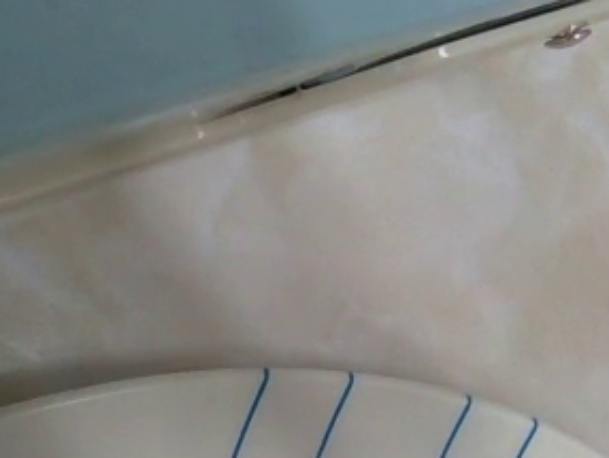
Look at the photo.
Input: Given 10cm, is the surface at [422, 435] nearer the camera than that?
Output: no
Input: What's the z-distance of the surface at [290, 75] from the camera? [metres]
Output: 0.063m
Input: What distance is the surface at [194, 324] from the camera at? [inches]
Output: 4.6in
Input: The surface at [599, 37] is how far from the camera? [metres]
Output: 0.153m
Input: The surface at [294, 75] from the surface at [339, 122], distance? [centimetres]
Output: 6.5cm
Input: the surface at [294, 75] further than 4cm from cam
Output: yes
